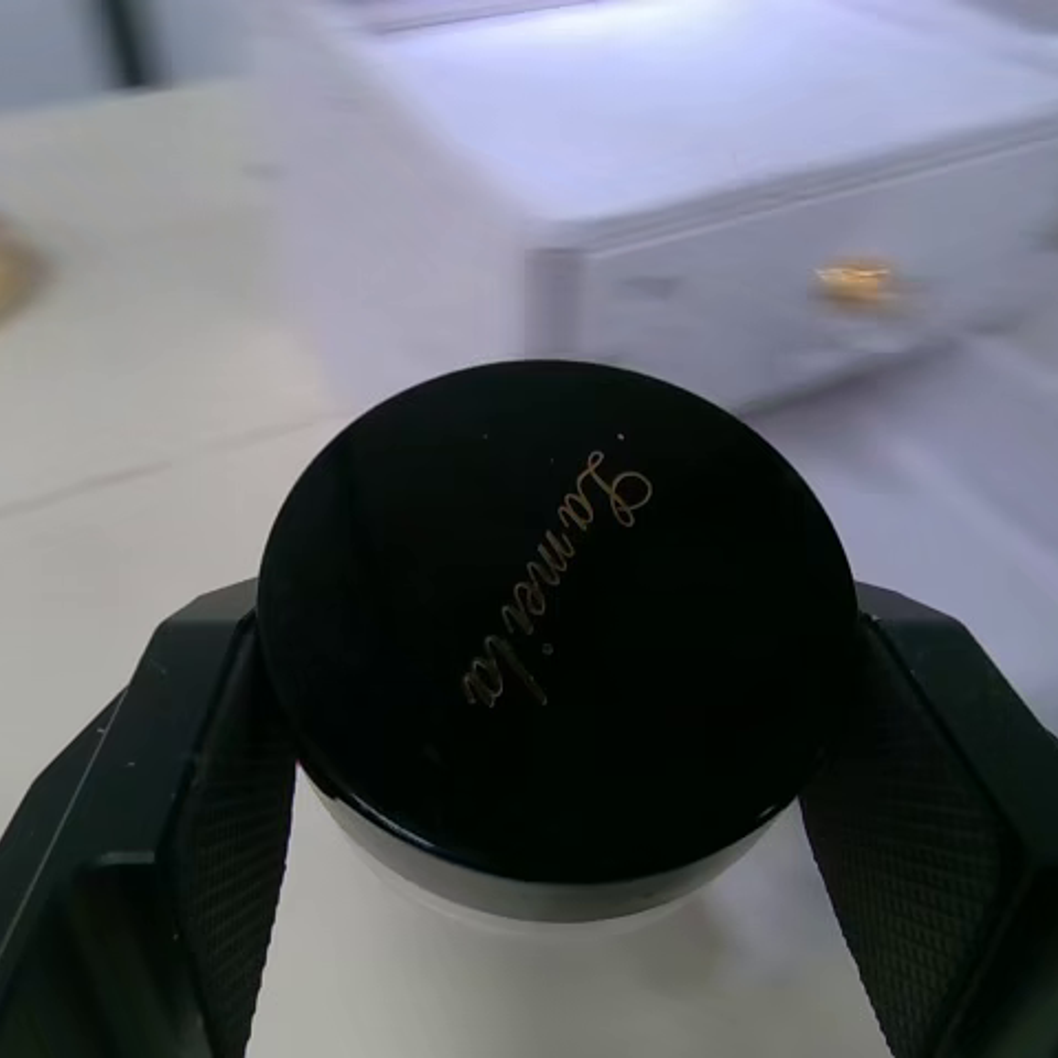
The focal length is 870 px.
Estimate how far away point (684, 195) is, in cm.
17.9
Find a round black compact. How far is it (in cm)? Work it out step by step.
Position in the image: (558, 596)
Edges: (348, 427), (755, 834)
Apparent size = √((755 − 348)² + (834 − 427)²) = 576 px
True size ≈ 5.0 cm
Distance from the camera = focal length × true size ÷ apparent size = 870 × 5.0 ÷ 576 = 7.6 cm
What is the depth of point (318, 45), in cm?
22.4
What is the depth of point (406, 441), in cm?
8.3
